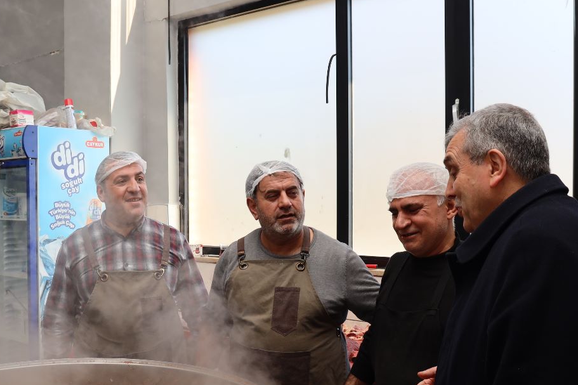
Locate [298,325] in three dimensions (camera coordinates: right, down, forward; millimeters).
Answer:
(36, 530, 2347)

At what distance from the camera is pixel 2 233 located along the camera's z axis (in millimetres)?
4628

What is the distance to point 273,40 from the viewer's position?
449 cm

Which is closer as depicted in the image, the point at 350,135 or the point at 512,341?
the point at 512,341

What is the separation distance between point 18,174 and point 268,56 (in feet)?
7.17

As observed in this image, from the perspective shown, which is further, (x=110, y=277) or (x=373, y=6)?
(x=373, y=6)

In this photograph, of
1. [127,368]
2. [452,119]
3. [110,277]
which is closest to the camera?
[127,368]

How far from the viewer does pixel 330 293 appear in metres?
2.39

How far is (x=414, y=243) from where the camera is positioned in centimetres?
216

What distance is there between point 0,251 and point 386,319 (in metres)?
3.70

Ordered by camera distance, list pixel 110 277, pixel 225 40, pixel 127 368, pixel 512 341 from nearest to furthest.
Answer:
pixel 512 341 < pixel 127 368 < pixel 110 277 < pixel 225 40

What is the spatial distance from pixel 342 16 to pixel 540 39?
1232mm

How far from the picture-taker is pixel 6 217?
449 centimetres

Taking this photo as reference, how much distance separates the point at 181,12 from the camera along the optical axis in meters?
4.73

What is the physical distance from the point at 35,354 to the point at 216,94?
2438 millimetres

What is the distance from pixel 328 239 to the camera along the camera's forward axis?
2.54 meters

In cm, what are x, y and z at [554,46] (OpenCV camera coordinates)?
(142, -78, 349)

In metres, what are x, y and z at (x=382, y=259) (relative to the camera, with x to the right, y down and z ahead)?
(0.60, 0.45, 3.96)

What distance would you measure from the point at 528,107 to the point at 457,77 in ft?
1.41

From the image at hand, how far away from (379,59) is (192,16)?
1633mm

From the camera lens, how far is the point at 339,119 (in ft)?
13.6

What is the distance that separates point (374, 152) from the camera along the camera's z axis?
406 cm
